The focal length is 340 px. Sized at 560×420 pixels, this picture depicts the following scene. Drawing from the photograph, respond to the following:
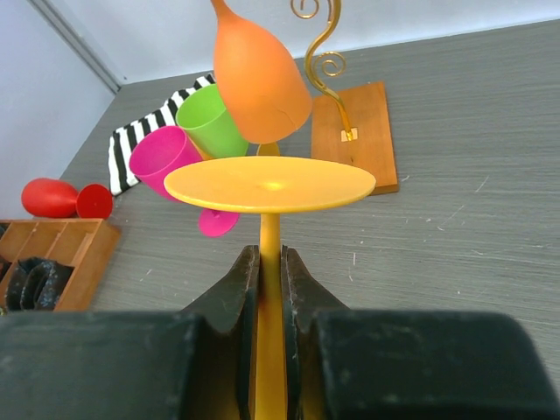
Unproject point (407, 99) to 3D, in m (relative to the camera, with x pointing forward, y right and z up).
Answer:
(0.546, 0.211, 0.183)

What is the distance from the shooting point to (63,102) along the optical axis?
85.9 centimetres

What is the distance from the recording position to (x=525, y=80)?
485 millimetres

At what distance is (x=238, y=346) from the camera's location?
2.36 inches

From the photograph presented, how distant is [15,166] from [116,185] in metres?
0.285

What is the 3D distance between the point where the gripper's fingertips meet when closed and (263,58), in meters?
0.208

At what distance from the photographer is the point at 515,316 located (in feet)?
1.126

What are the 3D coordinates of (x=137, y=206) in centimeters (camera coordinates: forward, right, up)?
(64.5, -25.9, 1.3)

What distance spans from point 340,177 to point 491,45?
0.580 meters

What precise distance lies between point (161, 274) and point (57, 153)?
1.773 ft

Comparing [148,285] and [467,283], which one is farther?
[148,285]

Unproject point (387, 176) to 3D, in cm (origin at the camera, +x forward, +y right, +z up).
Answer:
(45.9, 15.0, 5.0)

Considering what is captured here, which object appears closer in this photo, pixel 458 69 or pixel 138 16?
pixel 458 69

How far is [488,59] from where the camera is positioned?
0.528m

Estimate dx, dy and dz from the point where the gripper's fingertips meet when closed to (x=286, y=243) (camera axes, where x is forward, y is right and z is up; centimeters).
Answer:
(33.6, 1.8, -2.4)

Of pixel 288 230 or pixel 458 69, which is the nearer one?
pixel 288 230

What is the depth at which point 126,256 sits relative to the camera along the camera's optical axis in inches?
23.11

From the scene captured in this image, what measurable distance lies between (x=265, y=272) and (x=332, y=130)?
450mm

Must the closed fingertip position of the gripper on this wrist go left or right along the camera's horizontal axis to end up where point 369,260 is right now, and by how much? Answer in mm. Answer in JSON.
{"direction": "right", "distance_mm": 120}

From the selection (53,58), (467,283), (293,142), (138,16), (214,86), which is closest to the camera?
(467,283)

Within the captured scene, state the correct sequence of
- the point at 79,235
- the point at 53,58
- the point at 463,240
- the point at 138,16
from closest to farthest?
the point at 463,240, the point at 79,235, the point at 138,16, the point at 53,58

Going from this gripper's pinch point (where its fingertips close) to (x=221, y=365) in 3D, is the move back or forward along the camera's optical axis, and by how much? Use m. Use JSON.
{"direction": "back", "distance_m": 0.098}

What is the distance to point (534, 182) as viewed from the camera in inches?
15.98

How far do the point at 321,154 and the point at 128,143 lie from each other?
46.3cm

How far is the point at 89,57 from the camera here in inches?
35.23

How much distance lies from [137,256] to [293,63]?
421 millimetres

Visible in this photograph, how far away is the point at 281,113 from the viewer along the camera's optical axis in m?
0.320
